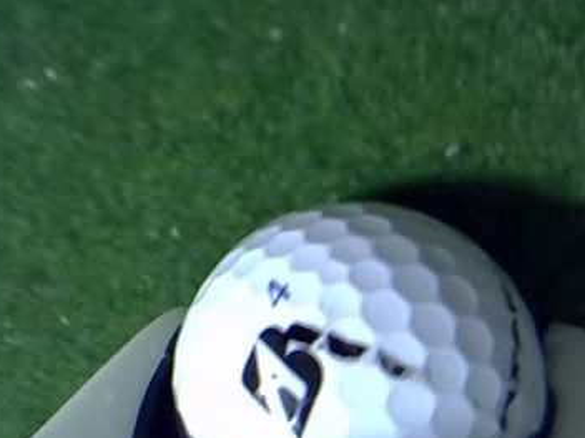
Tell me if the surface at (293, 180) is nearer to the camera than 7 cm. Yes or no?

no

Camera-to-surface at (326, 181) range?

Seen from the camera, the surface at (326, 181) lies at a depth of 11.0 cm.

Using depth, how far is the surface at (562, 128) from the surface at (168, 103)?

Between the surface at (562, 128) and the surface at (168, 103), the distance is 6.9 cm.

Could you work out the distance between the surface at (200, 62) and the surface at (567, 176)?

The estimated distance from the surface at (567, 176) to the surface at (200, 62) is 6.9 cm.

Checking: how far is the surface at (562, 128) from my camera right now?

Relative to the camera, the surface at (562, 128) sits at a depth of 11.3 cm.

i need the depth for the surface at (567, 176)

Measured from the camera, the surface at (567, 176) is 11.6 cm away.

